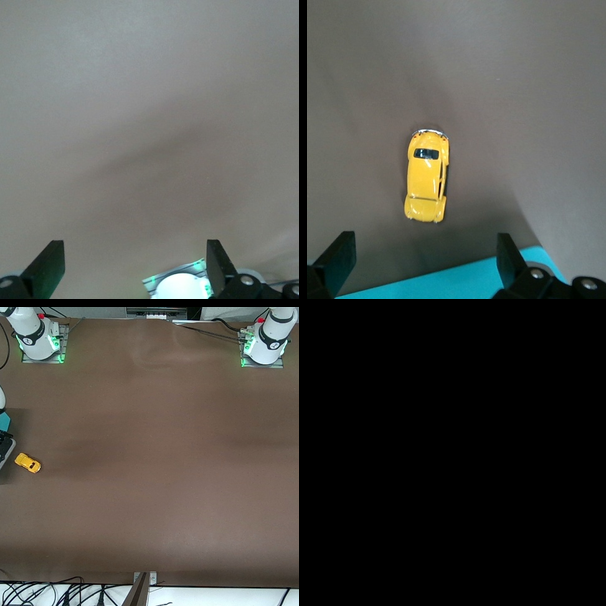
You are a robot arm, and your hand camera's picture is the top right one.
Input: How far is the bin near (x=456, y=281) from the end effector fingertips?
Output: approximately 15.9 centimetres
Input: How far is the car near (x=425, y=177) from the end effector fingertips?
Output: approximately 9.7 centimetres
